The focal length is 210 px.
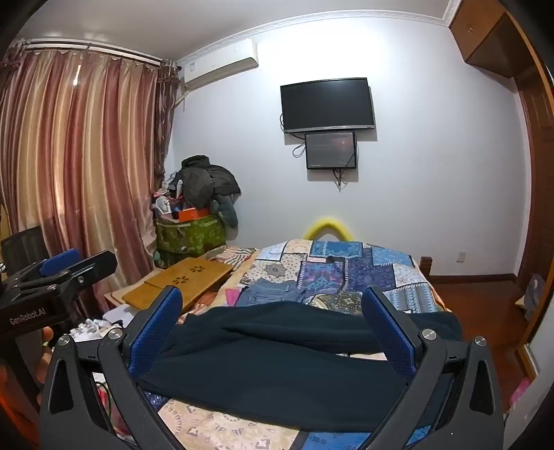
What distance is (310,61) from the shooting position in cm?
139.8

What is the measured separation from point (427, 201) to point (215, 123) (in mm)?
2045

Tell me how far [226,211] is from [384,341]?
6.242ft

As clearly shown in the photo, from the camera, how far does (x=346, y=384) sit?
28.7 cm

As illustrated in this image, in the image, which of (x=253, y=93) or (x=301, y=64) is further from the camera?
(x=253, y=93)

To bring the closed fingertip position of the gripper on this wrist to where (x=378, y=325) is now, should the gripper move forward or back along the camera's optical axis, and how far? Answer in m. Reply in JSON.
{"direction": "back", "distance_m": 0.035}

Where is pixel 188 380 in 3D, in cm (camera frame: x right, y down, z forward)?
(-14.5, 26.6, 28.9)

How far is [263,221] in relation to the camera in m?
1.963

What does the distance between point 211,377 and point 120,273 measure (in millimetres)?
1633

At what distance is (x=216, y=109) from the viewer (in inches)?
72.63

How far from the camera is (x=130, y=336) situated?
0.066 metres

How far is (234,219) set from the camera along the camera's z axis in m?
1.972

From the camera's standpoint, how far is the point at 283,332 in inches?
17.24

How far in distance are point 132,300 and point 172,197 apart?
1.427 metres

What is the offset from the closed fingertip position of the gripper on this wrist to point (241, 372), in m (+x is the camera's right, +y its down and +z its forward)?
(-0.056, 0.224, 0.197)

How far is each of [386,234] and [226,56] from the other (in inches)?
85.69

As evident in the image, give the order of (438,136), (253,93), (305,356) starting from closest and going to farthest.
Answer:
(305,356)
(438,136)
(253,93)

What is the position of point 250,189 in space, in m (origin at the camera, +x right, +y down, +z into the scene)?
(-0.190, -0.374, 1.933)

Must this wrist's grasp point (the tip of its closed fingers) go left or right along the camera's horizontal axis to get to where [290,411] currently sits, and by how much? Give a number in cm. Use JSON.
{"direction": "right", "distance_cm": 2.9}

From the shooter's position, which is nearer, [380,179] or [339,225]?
[380,179]

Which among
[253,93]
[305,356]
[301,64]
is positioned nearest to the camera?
[305,356]

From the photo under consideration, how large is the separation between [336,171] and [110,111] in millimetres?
2057

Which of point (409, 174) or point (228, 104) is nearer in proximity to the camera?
point (409, 174)

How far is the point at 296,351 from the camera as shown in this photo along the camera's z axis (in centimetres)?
38.6

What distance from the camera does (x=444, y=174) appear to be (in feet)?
4.110

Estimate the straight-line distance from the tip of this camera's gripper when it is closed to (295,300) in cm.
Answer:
54.0

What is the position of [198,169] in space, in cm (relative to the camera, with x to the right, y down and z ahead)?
(-66.0, -55.6, 182.4)
